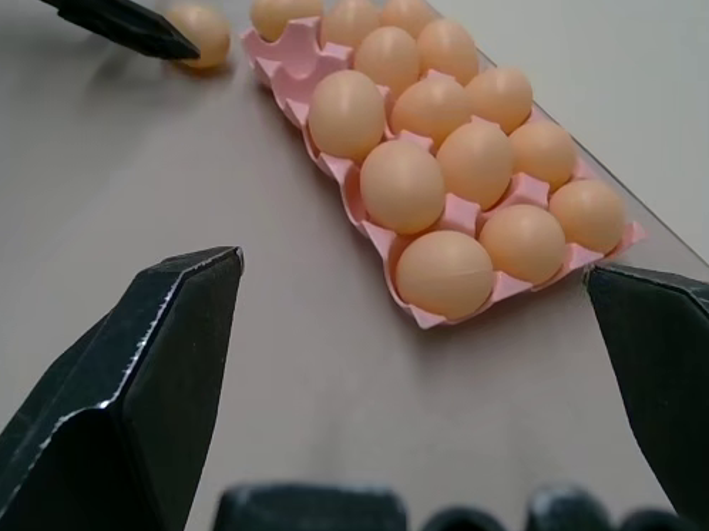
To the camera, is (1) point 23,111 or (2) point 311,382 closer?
(2) point 311,382

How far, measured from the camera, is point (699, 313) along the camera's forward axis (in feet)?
0.23

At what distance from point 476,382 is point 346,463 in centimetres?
6.8

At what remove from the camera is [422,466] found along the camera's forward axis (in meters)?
0.22

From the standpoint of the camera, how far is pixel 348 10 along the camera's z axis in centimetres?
34.6

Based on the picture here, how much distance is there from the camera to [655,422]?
80 mm

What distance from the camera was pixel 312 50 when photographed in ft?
1.17

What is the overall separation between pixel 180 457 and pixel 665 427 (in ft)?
0.21

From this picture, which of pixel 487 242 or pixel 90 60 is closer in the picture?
pixel 487 242

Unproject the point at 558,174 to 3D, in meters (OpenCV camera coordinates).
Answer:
(0.107, -0.048, 0.288)

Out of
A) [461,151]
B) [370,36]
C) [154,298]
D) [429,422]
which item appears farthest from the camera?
[370,36]

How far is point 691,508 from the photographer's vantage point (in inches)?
2.85

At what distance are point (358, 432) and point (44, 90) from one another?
270 millimetres

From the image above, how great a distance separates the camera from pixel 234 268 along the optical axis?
9.9 cm

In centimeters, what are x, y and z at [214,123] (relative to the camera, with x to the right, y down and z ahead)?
(-8.3, -8.5, 33.3)

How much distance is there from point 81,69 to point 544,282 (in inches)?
11.86

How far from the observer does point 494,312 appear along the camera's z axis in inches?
10.81

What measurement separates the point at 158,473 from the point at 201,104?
31.0cm

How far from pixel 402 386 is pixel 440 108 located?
0.14m

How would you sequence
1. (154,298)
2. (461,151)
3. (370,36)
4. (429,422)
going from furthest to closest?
(370,36), (461,151), (429,422), (154,298)

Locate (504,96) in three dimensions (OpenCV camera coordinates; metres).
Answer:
(0.086, -0.097, 0.312)

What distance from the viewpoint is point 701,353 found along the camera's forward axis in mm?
69

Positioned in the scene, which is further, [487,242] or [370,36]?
[370,36]
